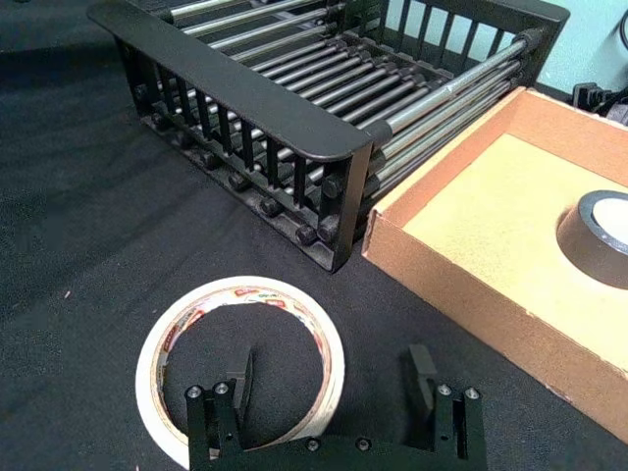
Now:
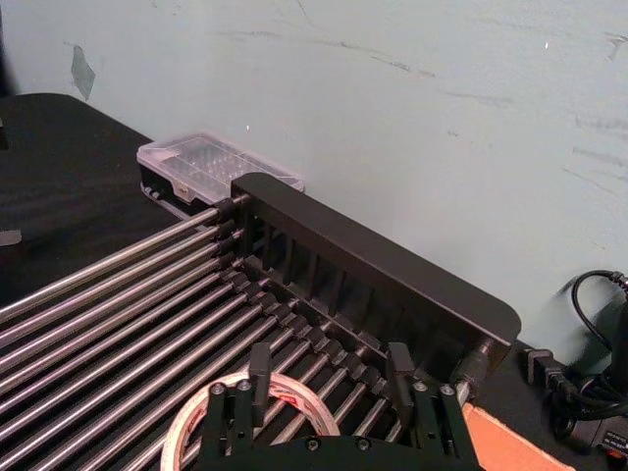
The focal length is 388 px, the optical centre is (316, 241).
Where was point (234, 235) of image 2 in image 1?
[338, 7]
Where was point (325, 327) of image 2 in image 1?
[410, 69]
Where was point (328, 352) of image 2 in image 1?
[413, 81]
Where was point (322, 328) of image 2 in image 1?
[408, 70]
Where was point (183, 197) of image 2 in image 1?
out of view
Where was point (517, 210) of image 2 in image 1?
out of view
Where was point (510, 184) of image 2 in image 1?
out of view
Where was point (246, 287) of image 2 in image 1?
[347, 49]
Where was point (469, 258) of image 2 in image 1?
hidden
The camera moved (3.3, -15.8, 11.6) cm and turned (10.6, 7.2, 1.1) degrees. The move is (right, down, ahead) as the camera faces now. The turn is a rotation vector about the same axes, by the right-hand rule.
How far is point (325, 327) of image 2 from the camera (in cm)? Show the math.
In image 1: (410, 69)
Lens distortion: small
Corrected for the turn = (410, 69) rotated by (-10.6, -7.2, -1.1) degrees = (353, 151)
Disparity in y = 151 - 327 = -176 px
Pixels from centre = 151 - 241 = -90 px
Depth = (focal length * move down - pixels from centre * move ahead) / disparity = (388 * (-15.8) - (-90) * 11.6) / (-176) = (-6130.4 - (-1044)) / (-176) = -5086.4 / (-176) = 28.9 cm
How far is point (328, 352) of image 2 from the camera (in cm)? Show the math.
In image 1: (413, 81)
Lens distortion: small
Corrected for the turn = (413, 81) rotated by (-10.6, -7.2, -1.1) degrees = (356, 161)
Disparity in y = 161 - 352 = -191 px
Pixels from centre = 161 - 241 = -80 px
Depth = (focal length * move down - pixels from centre * move ahead) / disparity = (388 * (-15.8) - (-80) * 11.6) / (-191) = (-6130.4 - (-928)) / (-191) = -5202.4 / (-191) = 27.2 cm
